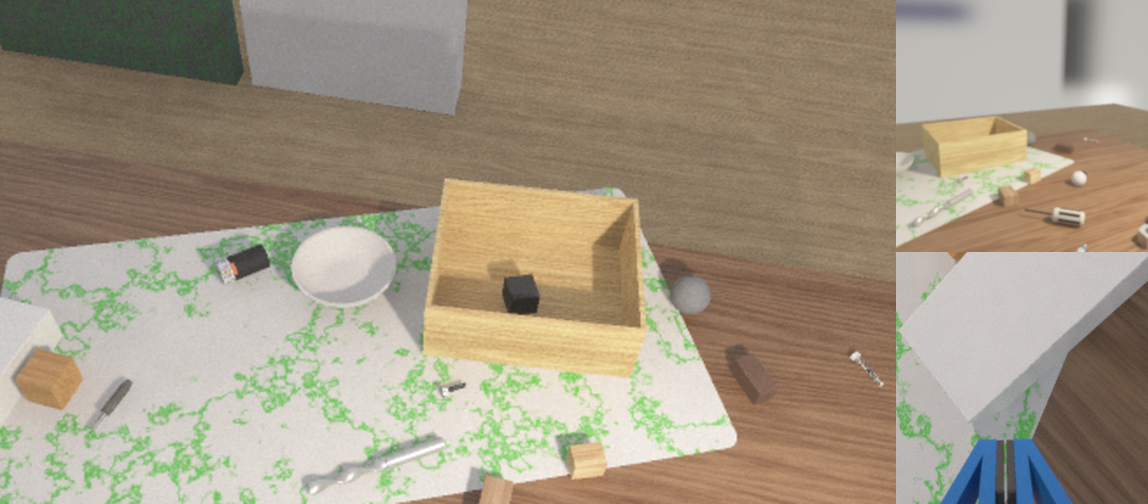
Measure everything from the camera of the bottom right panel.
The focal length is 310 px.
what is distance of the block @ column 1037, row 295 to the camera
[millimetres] 109
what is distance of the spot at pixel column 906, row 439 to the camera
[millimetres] 179
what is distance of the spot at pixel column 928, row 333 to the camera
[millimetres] 122
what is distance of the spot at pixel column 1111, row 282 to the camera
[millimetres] 102
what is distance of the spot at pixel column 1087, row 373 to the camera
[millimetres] 148
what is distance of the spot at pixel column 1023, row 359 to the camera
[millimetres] 111
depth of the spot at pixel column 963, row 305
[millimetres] 117
